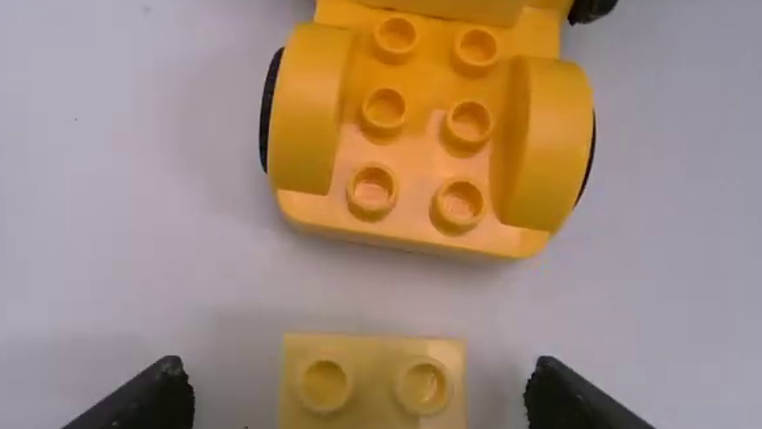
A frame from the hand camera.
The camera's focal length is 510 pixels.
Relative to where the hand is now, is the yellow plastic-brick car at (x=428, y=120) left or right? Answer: right
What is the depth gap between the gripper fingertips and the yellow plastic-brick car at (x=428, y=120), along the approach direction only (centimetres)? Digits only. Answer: 2.6
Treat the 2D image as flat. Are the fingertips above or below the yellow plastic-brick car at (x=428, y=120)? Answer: below
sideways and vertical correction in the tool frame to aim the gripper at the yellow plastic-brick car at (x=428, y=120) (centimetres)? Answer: right by 1.4, up by 4.3
